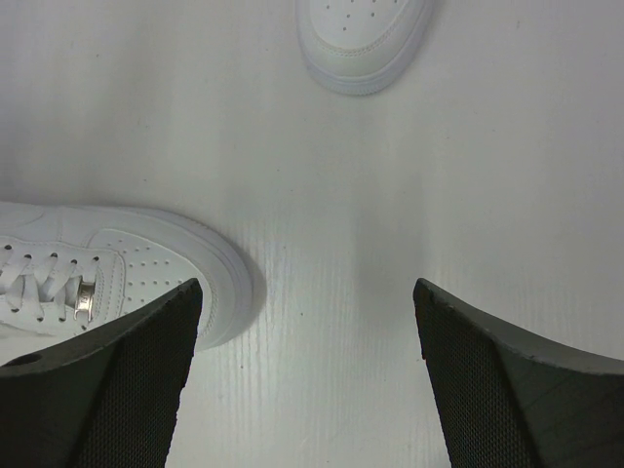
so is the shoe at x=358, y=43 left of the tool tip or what no
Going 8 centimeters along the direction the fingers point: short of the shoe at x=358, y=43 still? yes
